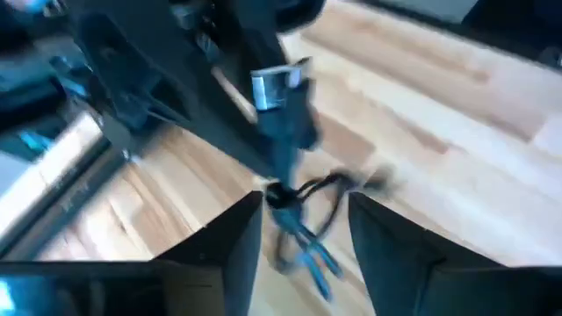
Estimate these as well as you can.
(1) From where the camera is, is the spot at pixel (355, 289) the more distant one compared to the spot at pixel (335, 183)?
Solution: no
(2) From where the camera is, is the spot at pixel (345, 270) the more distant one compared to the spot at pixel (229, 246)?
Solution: yes
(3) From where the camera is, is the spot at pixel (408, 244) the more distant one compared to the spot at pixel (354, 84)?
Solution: no
